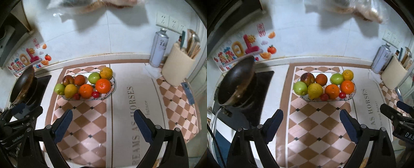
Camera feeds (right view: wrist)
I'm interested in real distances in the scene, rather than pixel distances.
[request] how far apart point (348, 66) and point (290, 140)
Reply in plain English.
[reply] In the real scene, point (348, 66) and point (290, 140) are separated by 20.0 inches, point to point.
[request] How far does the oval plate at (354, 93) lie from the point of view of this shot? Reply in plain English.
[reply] The camera sees the oval plate at (354, 93) at a depth of 12.5 inches.
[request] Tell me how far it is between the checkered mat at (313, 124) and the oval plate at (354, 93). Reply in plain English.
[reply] From the checkered mat at (313, 124) to the oval plate at (354, 93) it is 8.7 inches.
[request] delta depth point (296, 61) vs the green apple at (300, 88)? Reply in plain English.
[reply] The offset in depth of point (296, 61) relative to the green apple at (300, 88) is 7.3 inches.
